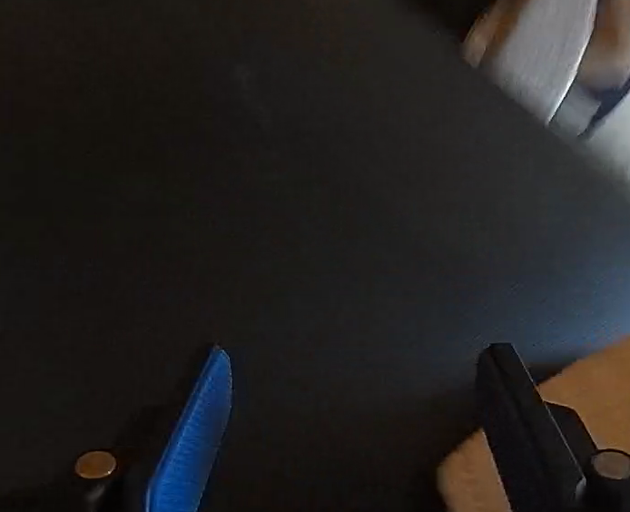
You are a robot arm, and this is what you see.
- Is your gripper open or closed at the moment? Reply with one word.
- Open
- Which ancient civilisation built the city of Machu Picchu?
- The Inca built Machu Picchu in the fifteenth century.
- Is the dark tabletop seen at (105, 114) nearer to the camera than the point at (13, 215), or the other way round?
- The point at (13, 215), by the look of it.
- From this vantage point, how far off is the point at (161, 255)? Round it.
- About 18 cm from the camera.
- Give me the direct distance from the dark tabletop seen at (105, 114) to the point at (161, 255). Round it.
- Roughly 6 cm.
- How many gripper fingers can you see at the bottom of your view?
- Two fingers.
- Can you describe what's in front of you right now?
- I'm looking at a dark, mostly bare surface, with a blue gripper finger on the left and a black one on the right. A tan, flat-looking object with a rounded corner is partly visible at the lower right. At the upper right, beyond the edge of the surface, there are blurry silvery, brown and pale shapes.
